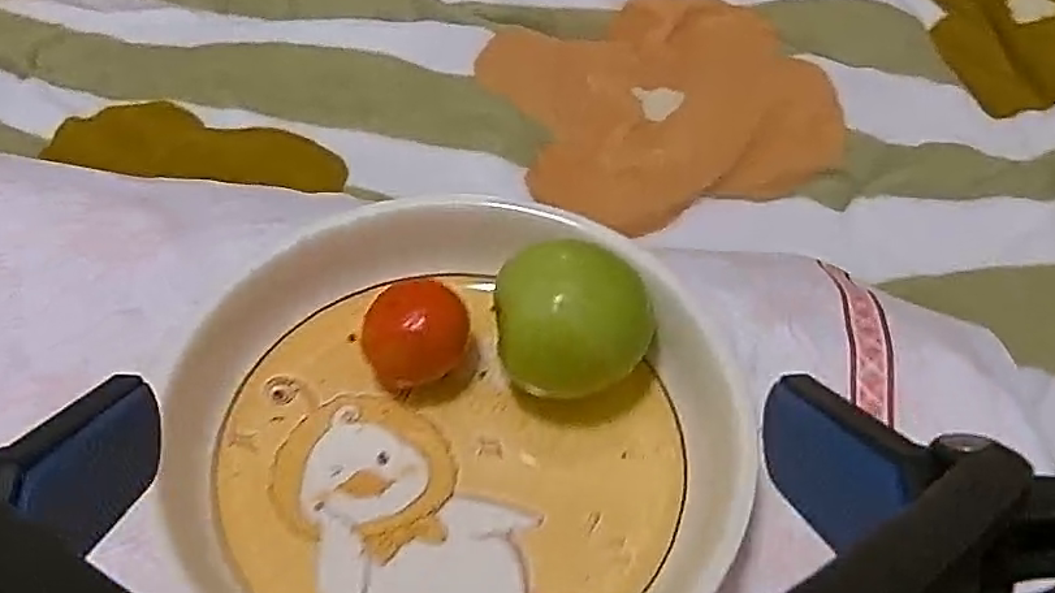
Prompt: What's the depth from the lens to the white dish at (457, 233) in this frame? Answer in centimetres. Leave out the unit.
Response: 36.7

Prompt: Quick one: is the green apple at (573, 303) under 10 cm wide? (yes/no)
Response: Yes

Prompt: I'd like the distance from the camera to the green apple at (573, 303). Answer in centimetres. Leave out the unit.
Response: 31.0

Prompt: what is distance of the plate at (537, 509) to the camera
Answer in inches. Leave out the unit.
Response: 12.0

